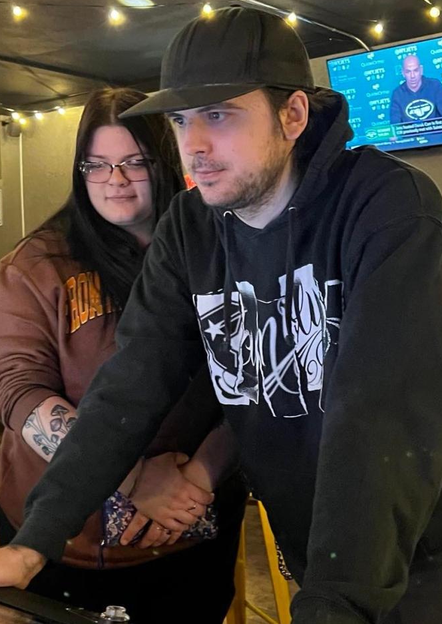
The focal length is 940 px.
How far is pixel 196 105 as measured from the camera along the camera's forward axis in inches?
44.3

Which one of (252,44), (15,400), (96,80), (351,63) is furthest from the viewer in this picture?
(96,80)

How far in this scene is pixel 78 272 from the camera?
1.72m

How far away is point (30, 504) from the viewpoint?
125cm

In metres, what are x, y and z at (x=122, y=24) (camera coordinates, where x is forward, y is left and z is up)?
(5.91, 0.62, 1.82)

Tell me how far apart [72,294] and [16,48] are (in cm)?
517

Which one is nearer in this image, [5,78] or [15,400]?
[15,400]

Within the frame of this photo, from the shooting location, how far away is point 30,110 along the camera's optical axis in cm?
847

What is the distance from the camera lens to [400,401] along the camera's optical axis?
3.23ft

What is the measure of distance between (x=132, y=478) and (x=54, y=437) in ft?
0.50

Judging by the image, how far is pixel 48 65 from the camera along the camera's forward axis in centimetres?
698

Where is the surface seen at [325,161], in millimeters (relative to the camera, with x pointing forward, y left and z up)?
(1205, -134, 193)

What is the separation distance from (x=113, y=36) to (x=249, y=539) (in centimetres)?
348

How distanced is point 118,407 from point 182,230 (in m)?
0.28

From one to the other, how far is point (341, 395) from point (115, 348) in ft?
2.36

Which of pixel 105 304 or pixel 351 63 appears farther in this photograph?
pixel 351 63

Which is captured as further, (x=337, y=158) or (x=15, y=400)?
(x=15, y=400)

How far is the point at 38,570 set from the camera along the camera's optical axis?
3.83 feet

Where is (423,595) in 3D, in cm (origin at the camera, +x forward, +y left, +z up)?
(120, -26, -36)

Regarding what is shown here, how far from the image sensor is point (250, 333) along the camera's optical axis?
1284mm

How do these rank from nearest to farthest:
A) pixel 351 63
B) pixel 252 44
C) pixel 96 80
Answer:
pixel 252 44 < pixel 351 63 < pixel 96 80

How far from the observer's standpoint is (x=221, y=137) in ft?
3.92

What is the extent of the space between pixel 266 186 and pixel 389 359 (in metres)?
0.34
